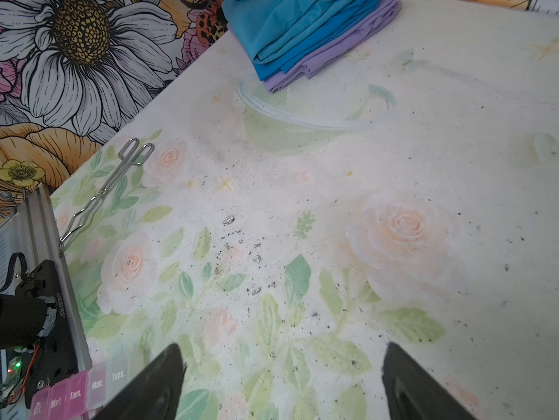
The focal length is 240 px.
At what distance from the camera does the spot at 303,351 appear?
0.227 meters
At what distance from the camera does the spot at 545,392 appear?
0.166 meters
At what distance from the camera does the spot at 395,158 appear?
0.284 meters
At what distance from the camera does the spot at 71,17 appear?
0.427 meters
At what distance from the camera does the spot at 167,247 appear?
0.336 meters
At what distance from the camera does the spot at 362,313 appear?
0.225 meters
